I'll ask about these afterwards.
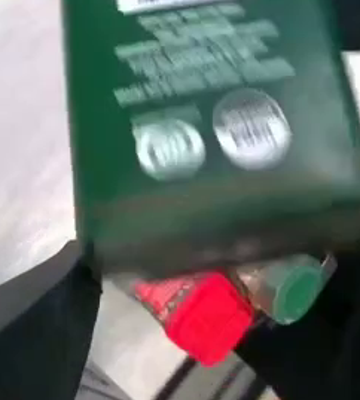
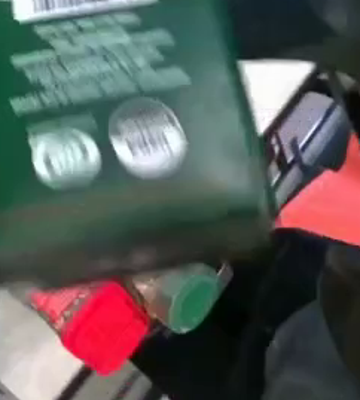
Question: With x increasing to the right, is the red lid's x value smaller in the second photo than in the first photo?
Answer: yes

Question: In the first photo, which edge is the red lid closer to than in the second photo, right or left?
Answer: right

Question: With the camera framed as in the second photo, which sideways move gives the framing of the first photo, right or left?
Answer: left

